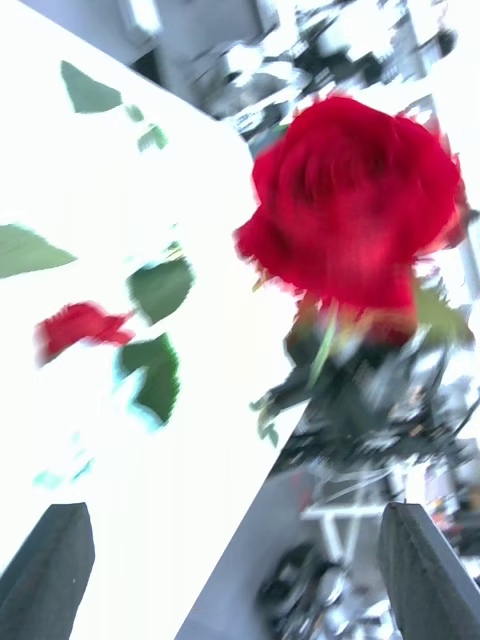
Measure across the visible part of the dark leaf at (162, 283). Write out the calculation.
Real size ≈ 7.1 cm
Edges: (153, 267), (176, 309)
Size in the image = √((176 − 153)² + (309 − 267)²) = 48 px
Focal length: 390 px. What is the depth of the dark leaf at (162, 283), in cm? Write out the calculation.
Depth = focal length × real size ÷ size in the image = 390 × 7.1 ÷ 48 = 57.7 cm
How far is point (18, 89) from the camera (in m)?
0.415
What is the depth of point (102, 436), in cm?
40.6
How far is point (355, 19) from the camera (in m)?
2.036
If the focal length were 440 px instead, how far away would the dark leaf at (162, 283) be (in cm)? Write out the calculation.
Depth = focal length × real size ÷ size in the image = 440 × 7.1 ÷ 48 = 65.1 cm
